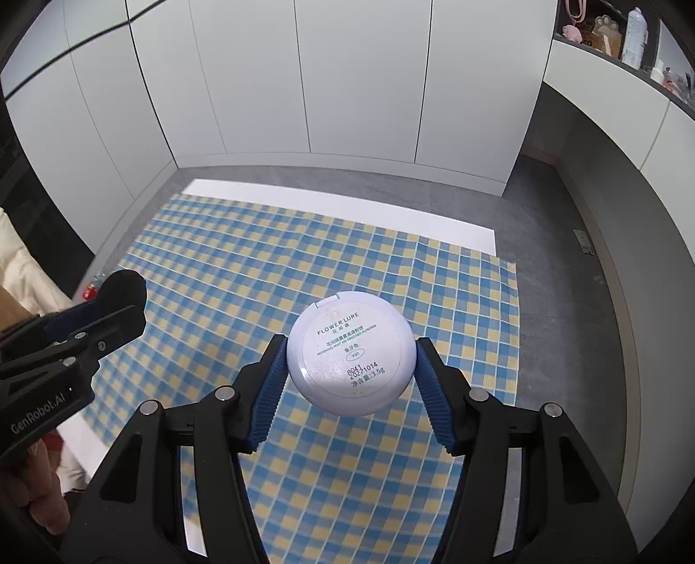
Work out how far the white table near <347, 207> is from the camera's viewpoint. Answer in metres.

Roughly 0.374 m

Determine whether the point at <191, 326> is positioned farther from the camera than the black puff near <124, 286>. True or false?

True

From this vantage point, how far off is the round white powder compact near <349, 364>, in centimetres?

Roughly 10.4 cm

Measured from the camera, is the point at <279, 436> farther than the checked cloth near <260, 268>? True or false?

False

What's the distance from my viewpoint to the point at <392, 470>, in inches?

Roughly 7.8 in

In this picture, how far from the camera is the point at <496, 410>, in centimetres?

Roughly 6.5 cm

